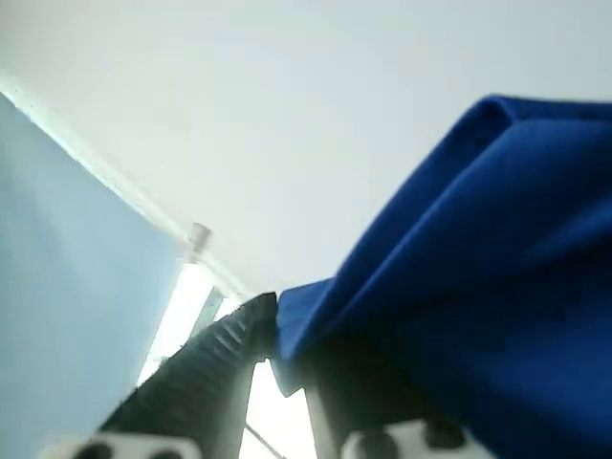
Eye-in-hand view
Q1. quick check: the surface at (x=21, y=215) or the surface at (x=397, y=418) closer to cam?
A1. The surface at (x=397, y=418).

Q2. Judging from the image, how far is the surface at (x=21, y=215) from the surface at (x=142, y=295)? (Unit: mm) Roughly is fine.
A2. 356 mm.

Q3. the depth at the surface at (x=217, y=149)? (Unit: mm) Roughly is fine.
A3. 700 mm.

Q4. Tell me the distance from the camera to the surface at (x=375, y=182). (Unit: mm) Roughly is fine.
A4. 592 mm.

Q5. the surface at (x=383, y=109) vs the surface at (x=75, y=235), which is further away
A5. The surface at (x=75, y=235).

